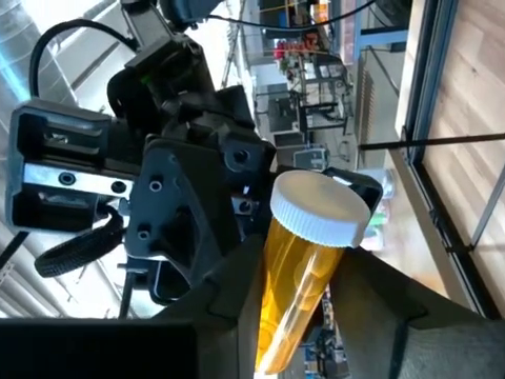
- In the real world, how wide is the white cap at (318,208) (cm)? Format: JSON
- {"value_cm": 2.5}
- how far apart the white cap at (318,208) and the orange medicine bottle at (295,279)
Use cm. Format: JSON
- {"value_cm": 2.1}
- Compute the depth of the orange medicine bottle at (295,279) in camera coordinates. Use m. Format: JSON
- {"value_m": 0.091}
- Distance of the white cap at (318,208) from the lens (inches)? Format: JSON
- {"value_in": 3.3}
